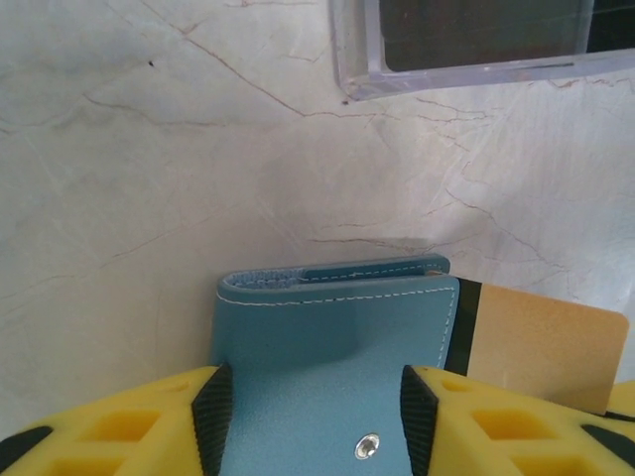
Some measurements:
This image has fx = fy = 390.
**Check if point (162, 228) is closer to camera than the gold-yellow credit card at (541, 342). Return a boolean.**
true

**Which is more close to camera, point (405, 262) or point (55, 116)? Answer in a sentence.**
Of point (55, 116) and point (405, 262), the one nearer the lens is point (55, 116).

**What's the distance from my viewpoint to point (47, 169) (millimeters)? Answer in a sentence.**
The estimated depth of point (47, 169) from the camera is 69 millimetres.

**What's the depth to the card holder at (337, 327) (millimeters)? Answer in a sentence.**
The camera sees the card holder at (337, 327) at a depth of 97 millimetres.

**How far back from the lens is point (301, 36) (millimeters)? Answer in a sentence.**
Point (301, 36) sits 86 millimetres from the camera.

